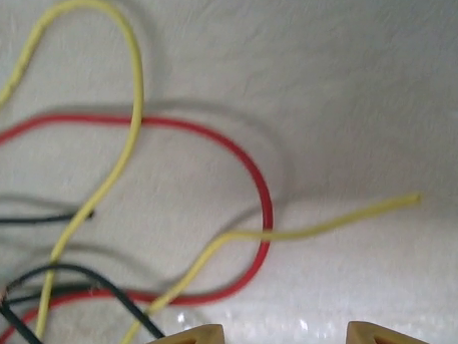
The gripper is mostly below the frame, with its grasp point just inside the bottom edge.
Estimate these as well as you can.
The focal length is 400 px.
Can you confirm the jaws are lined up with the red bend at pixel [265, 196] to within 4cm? yes
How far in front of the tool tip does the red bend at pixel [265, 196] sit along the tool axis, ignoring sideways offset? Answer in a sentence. Ignoring sideways offset, the red bend at pixel [265, 196] is ahead of the fingertips along the approach axis by 0.049m.
